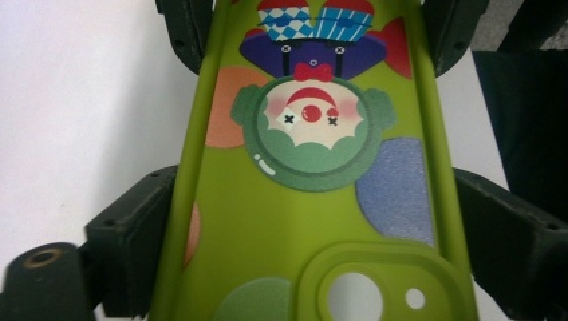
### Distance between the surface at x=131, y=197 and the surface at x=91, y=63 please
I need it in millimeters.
182 millimeters.

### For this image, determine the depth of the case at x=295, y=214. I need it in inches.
3 inches.

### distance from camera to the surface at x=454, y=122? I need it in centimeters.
19 centimeters.

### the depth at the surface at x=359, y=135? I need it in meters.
0.08 meters.

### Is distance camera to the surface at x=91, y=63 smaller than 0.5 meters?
Yes.

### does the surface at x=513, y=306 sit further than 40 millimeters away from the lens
Yes.

